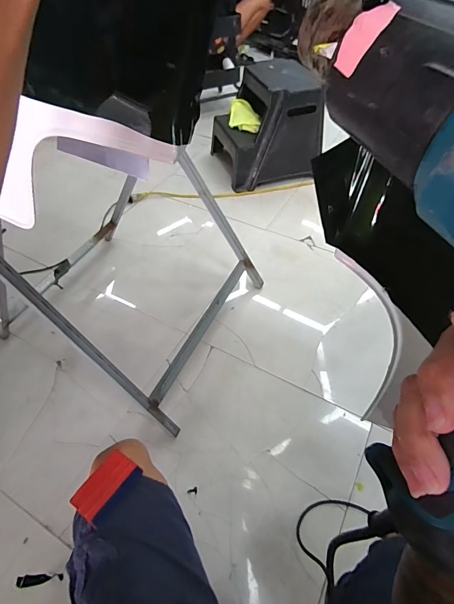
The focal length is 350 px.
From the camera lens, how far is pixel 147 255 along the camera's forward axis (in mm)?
1292

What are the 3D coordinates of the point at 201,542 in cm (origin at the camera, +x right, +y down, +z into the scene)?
(-5.6, 52.3, 75.6)

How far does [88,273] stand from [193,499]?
84.5 centimetres

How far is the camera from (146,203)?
159.9cm

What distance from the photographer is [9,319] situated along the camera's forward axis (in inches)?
40.43

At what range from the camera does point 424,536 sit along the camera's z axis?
17.7 centimetres

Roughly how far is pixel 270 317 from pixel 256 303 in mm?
63

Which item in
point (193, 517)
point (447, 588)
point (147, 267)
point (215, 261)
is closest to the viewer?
point (447, 588)

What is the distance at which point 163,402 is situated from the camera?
0.974m

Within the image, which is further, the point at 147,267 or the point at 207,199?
the point at 147,267

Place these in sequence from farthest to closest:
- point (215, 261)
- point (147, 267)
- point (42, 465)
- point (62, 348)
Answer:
point (215, 261) > point (147, 267) > point (62, 348) > point (42, 465)

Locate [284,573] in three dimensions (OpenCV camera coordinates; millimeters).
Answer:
(119, 558, 715)

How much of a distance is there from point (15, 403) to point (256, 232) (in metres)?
0.984

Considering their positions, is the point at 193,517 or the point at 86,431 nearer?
the point at 193,517

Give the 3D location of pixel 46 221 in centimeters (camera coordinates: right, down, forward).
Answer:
(-67.1, -29.8, 129.3)

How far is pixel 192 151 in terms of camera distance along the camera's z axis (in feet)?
6.287

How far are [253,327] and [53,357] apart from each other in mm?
624

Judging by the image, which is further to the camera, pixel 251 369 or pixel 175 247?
pixel 175 247

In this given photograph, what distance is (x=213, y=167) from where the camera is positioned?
1.959 m

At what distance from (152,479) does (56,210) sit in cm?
112.9

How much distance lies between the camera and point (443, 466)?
0.500ft

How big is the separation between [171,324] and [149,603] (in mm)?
733

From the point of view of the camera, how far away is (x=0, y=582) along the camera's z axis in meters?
0.713
